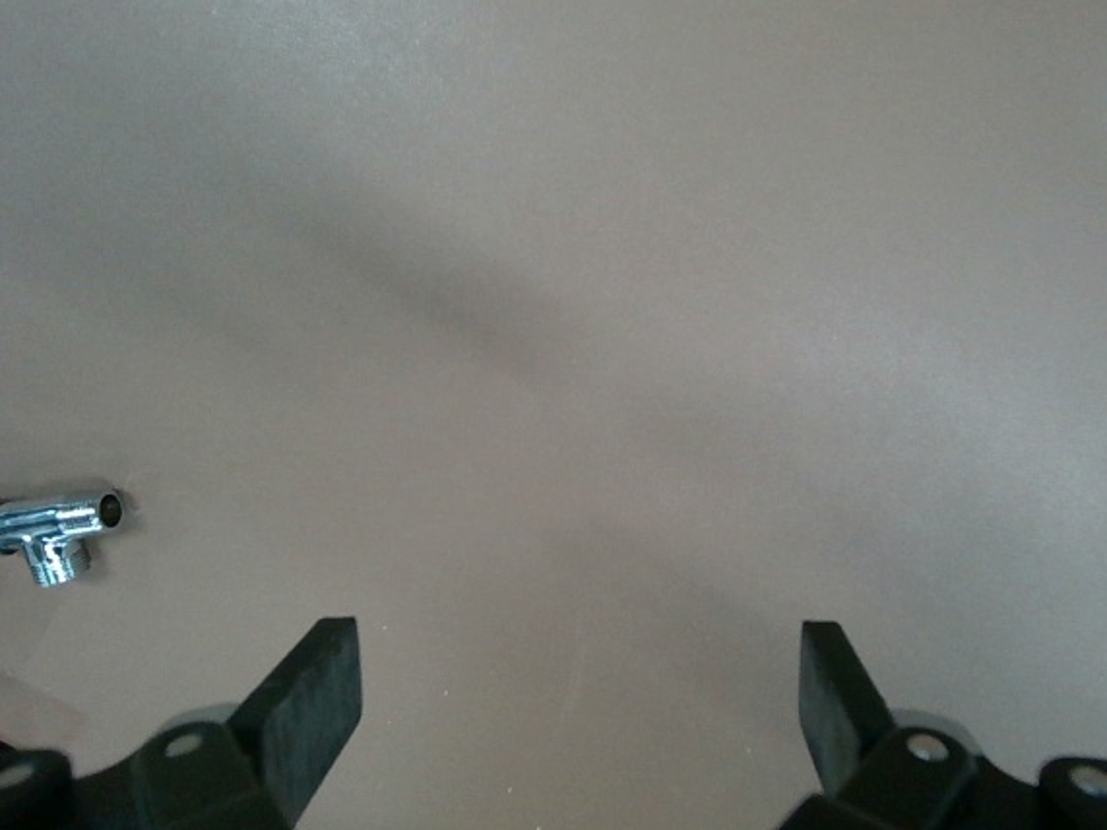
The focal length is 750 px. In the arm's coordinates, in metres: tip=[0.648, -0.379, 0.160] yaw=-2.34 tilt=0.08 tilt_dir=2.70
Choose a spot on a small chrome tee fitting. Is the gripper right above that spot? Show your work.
Small chrome tee fitting: pixel (59, 528)
Where the gripper would land: (592, 459)
Error right in the picture ≈ -0.222 m
Error up in the picture ≈ -0.020 m
Picture right, in the arm's axes = (cos(yaw), sin(yaw)) = (cos(-2.34), sin(-2.34)) = (-0.696, -0.718)
Picture up, in the arm's axes = (-sin(yaw), cos(yaw)) = (0.718, -0.696)
Move = error right * picture right + error up * picture up = -0.222 * (-0.696, -0.718) + (-0.020) * (0.718, -0.696) = (0.140, 0.173) m
Target = tip + move = (0.648, -0.379) + (0.140, 0.173) = (0.788, -0.206) m
Distance to move = sqrt(0.140^2 + 0.173^2) = 0.223 m
Lined up (within 0.02 m)? 0.223 >= 0.02, so no
